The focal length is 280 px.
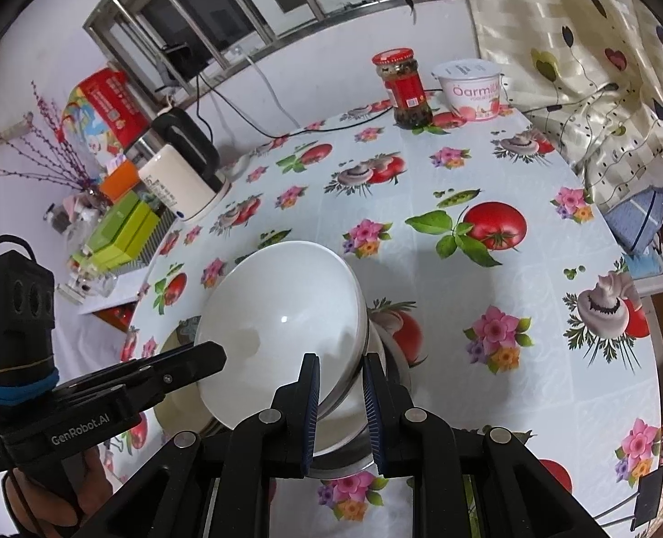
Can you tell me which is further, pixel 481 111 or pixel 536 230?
pixel 481 111

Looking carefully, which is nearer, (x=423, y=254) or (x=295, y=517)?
(x=295, y=517)

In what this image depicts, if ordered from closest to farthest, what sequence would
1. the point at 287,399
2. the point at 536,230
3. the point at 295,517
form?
the point at 287,399, the point at 295,517, the point at 536,230

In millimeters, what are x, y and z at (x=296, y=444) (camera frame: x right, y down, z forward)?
(-10, 48, 66)

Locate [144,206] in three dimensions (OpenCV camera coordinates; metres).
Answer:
(-0.489, -0.174, 0.605)

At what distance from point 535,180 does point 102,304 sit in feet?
3.47

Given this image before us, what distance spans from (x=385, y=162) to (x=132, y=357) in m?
0.54

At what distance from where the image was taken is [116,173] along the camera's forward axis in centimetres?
59.9

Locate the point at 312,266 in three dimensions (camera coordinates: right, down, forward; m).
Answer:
(-0.011, -0.002, 0.164)

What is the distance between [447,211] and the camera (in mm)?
281

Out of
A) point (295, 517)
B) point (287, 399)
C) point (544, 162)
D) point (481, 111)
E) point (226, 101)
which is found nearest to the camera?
point (287, 399)

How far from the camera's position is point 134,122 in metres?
0.58

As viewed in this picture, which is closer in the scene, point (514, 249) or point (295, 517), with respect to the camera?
point (295, 517)

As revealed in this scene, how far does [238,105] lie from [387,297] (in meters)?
0.69

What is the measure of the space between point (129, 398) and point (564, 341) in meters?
0.28

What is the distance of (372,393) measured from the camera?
0.09m

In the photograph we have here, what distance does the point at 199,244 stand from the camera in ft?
1.58

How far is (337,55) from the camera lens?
1.707ft

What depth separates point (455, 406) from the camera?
0.572 feet

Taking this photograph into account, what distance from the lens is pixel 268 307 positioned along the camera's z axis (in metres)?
0.18

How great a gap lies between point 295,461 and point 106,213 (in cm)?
93.3

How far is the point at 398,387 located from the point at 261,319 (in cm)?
11.5

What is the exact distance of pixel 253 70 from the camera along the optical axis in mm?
560
